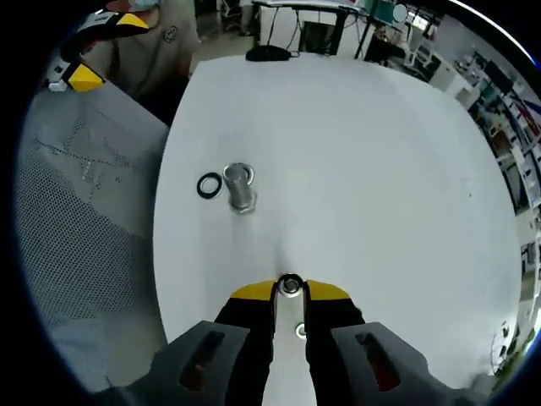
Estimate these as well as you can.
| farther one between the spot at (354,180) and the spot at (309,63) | The spot at (309,63) |
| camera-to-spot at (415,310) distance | 15.9 cm |
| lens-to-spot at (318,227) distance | 19.9 cm |
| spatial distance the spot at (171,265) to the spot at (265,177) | 16.0 cm |
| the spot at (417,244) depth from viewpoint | 19.4 cm |
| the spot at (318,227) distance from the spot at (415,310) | 18.8 cm |
